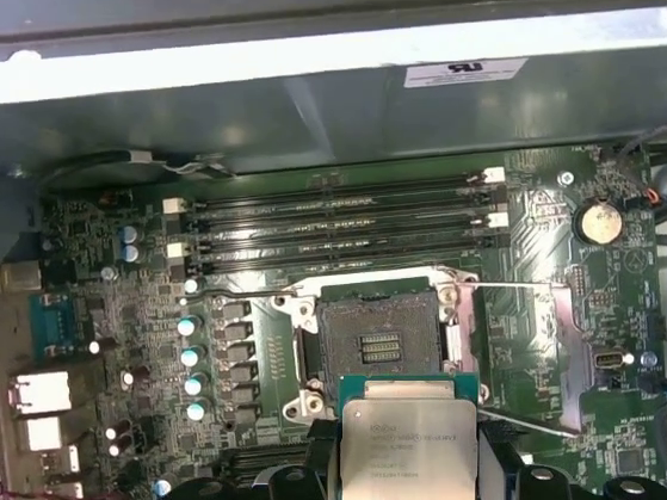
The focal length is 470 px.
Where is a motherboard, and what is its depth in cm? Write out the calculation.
Location: (221, 298)
Edge pixels: (39, 367), (659, 310)
Apparent span = sqrt((659 - 39)^2 + (367 - 310)^2) = 623 px
True span: about 30.2 cm
Distance from the camera = focal length * true span / apparent span = 470 * 30.2 / 623 = 22.8 cm
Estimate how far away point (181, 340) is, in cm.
23.5
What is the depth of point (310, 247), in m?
0.234
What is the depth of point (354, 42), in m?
0.084
